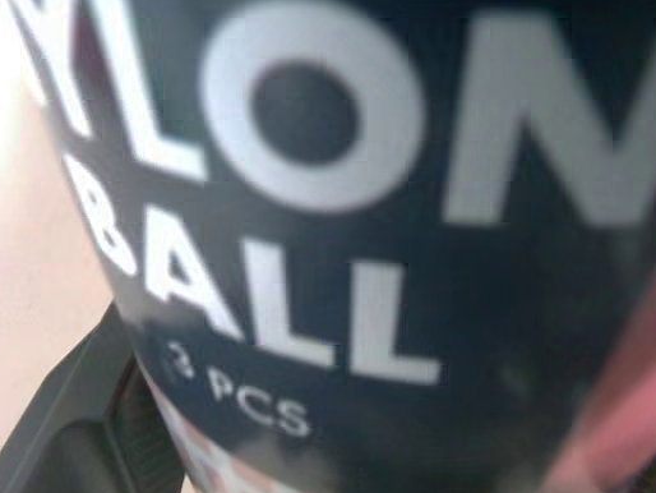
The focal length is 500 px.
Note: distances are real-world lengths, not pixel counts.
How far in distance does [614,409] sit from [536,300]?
0.021 meters

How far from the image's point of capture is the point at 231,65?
36 mm

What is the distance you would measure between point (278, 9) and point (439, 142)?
0.046 feet

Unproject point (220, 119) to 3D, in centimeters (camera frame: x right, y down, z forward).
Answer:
(-0.8, -1.0, 3.8)

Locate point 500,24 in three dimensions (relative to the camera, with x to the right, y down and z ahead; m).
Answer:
(0.011, -0.014, 0.031)

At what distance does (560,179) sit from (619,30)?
1.0 centimetres

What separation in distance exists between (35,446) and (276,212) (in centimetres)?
4.0

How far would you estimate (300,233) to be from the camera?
1.59 inches

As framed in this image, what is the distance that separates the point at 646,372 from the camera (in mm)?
48

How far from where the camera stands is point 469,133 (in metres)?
0.035

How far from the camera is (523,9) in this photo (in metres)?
0.030

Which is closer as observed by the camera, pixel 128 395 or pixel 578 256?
pixel 578 256

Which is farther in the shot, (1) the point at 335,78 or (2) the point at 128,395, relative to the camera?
(2) the point at 128,395

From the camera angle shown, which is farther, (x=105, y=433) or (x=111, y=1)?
(x=105, y=433)

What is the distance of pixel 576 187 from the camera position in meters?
0.036

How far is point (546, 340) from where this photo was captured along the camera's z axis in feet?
0.139

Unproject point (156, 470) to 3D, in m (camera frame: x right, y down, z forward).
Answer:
(-0.022, 0.029, 0.065)

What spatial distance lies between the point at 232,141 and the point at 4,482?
4.7 cm

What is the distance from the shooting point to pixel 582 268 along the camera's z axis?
39mm

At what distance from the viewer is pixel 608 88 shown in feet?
0.106
